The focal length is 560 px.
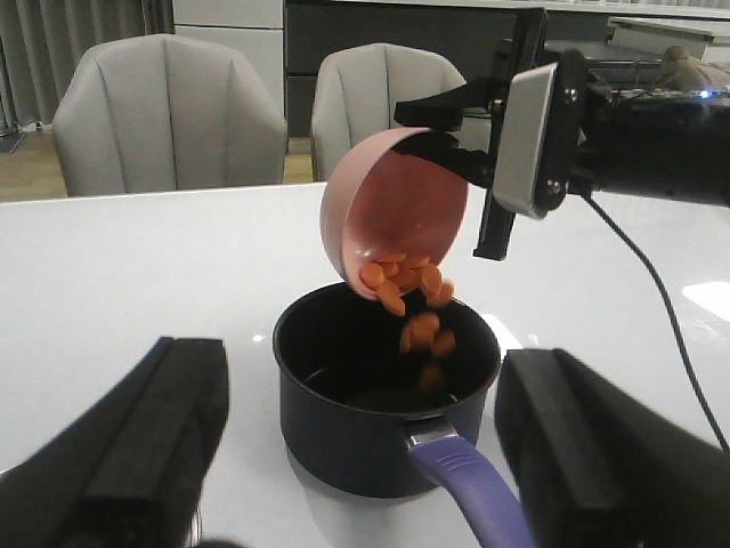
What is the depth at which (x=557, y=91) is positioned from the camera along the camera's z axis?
10.77 inches

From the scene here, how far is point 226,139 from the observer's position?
127.5 cm

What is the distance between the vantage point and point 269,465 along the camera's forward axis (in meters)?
0.417

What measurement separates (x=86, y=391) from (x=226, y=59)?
967 millimetres

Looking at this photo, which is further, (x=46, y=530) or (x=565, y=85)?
(x=565, y=85)

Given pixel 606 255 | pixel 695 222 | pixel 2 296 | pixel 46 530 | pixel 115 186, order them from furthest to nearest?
pixel 115 186 > pixel 695 222 > pixel 606 255 > pixel 2 296 > pixel 46 530

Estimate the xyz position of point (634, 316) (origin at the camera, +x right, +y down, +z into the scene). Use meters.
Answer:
(0.302, 0.074, 0.636)

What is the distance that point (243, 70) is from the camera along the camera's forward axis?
4.179ft

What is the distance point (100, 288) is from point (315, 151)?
28.45 inches

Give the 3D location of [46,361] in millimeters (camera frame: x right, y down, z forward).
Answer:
(-285, 98, 507)

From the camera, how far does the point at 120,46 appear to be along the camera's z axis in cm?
119.0

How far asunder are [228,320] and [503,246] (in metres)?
0.322

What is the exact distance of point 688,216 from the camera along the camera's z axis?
3.028ft

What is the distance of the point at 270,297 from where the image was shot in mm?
624

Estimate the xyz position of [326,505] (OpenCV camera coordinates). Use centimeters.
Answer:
(-2.7, 17.5, 38.9)

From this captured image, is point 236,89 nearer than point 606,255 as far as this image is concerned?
No

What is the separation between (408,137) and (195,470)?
309 mm

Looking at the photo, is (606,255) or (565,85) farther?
(606,255)

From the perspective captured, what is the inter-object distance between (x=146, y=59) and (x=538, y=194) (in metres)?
1.150

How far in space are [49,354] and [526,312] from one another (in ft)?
1.577

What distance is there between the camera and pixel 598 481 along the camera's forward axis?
85 mm

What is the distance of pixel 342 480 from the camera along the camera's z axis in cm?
39.0

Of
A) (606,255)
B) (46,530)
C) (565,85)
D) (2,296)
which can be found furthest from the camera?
(606,255)
